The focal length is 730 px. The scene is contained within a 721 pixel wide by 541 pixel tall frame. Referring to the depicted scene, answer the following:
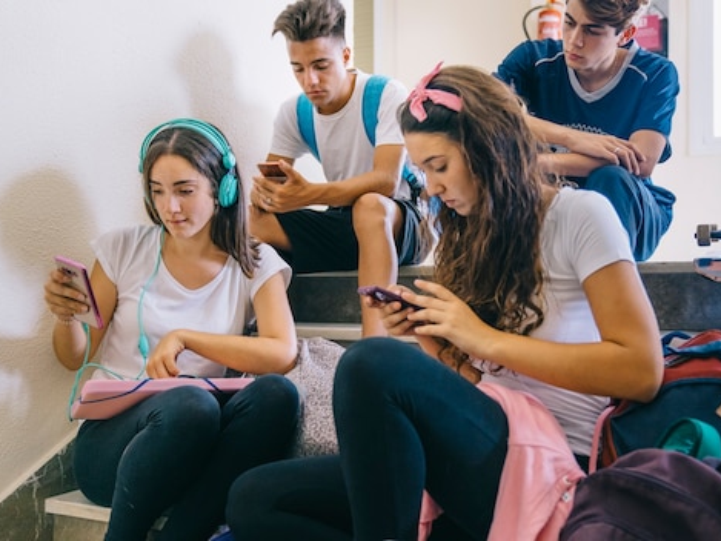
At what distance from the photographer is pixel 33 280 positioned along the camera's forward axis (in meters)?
1.52

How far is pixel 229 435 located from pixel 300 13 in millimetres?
1212

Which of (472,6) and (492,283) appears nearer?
(492,283)

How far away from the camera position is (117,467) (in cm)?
125

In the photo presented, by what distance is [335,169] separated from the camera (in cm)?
216

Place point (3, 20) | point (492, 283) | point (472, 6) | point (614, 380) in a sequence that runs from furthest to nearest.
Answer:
point (472, 6), point (3, 20), point (492, 283), point (614, 380)

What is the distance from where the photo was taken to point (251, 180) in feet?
7.36

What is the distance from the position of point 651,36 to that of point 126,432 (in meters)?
3.41

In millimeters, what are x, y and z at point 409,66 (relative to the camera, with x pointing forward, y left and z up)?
(4128, -282, 1162)

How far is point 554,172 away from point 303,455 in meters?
0.70

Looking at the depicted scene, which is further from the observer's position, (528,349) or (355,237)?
(355,237)

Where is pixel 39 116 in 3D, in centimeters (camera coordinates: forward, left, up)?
(153, 66, 32)

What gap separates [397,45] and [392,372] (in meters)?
3.55

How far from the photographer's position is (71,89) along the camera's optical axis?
63.0 inches

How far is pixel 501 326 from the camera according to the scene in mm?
1108

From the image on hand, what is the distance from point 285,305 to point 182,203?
300mm

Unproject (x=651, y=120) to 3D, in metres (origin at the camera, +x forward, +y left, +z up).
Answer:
(1.76, -0.72, 0.37)

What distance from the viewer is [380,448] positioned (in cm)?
89

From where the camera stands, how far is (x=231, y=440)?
1250 mm

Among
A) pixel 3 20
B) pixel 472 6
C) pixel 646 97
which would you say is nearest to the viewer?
pixel 3 20

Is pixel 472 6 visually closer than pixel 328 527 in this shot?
No

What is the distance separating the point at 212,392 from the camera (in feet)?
4.36

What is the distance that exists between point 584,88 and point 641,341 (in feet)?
3.62
